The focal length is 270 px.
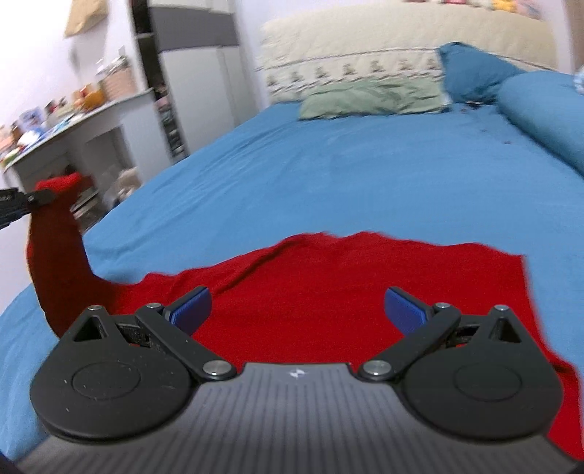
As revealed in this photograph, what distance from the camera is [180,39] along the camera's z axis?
36.69 inches

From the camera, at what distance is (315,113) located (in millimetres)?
1029

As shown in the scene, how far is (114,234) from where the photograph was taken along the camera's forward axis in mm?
479

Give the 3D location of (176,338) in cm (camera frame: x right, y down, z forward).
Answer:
(-3.6, 3.1, 7.0)

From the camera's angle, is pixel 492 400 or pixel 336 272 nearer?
pixel 492 400

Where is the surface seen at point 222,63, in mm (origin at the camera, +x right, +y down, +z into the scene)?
(-425, -943, 1250)

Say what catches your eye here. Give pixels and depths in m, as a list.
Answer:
- red garment [347, 287]: 0.288 m
- bed [328, 175]: 0.575 m
- green pillow [372, 97]: 0.953 m

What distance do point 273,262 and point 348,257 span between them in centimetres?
9.7

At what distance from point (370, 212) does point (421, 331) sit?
362 millimetres

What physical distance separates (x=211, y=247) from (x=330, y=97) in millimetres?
889

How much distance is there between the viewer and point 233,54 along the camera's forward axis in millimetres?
1322

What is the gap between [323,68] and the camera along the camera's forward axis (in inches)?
46.97

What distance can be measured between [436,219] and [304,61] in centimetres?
121.9

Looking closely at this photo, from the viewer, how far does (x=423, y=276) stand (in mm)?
282

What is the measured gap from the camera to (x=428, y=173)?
0.508 meters

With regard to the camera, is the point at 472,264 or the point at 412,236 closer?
the point at 472,264

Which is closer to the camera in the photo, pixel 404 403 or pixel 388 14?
pixel 404 403

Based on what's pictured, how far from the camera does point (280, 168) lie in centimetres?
65.2
